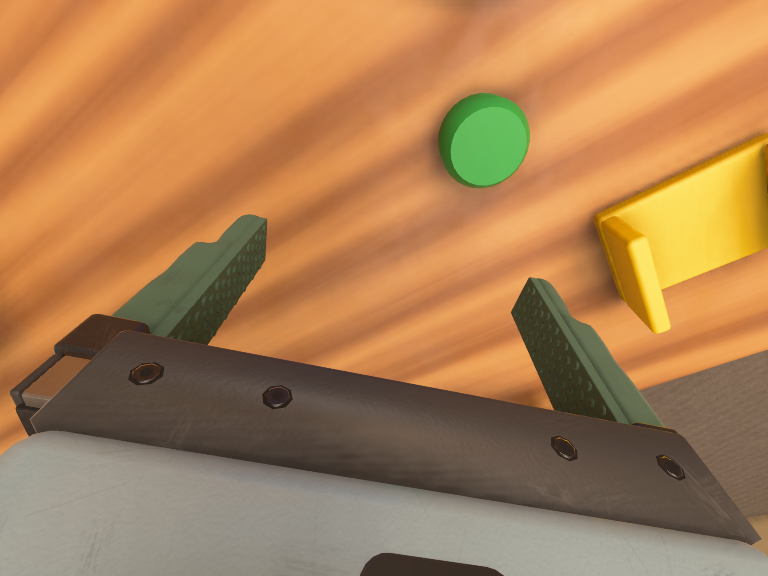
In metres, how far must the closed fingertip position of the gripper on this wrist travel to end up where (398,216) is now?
0.08

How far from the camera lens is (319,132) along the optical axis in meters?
0.20

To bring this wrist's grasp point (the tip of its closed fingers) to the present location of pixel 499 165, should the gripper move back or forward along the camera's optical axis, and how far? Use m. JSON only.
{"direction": "forward", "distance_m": 0.023}

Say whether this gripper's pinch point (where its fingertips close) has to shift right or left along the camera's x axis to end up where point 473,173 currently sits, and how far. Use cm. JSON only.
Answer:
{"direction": "right", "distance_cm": 3.9}

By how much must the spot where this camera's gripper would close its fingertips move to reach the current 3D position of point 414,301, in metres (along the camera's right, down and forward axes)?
(0.016, 0.018, 0.101)

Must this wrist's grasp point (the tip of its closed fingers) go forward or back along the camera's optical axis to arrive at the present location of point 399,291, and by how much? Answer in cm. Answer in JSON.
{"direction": "forward", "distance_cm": 9.7}

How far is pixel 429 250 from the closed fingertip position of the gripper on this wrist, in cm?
8.4

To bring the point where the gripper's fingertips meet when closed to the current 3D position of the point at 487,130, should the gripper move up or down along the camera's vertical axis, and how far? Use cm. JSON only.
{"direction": "up", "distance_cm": 6.6}

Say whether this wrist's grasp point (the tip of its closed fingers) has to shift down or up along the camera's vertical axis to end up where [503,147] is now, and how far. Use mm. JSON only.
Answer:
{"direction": "up", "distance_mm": 59}

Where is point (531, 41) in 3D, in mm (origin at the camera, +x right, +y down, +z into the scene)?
(70, -118, 170)

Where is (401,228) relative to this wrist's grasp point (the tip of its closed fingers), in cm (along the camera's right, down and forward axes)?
(0.5, -2.9, 7.1)

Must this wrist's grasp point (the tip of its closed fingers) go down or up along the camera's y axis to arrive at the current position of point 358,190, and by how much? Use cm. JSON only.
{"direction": "up", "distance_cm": 5.0}

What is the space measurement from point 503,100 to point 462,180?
0.130 feet

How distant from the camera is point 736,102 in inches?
7.09

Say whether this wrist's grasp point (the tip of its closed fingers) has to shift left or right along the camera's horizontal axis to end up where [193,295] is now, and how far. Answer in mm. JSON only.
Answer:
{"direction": "left", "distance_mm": 56}

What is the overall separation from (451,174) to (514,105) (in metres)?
0.04

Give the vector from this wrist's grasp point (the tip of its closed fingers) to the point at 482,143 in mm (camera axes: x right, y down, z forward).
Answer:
(42, -61, 18)

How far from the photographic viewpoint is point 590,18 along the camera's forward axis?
164 millimetres

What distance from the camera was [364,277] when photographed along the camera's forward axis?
244mm

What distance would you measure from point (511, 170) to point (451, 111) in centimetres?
4.3
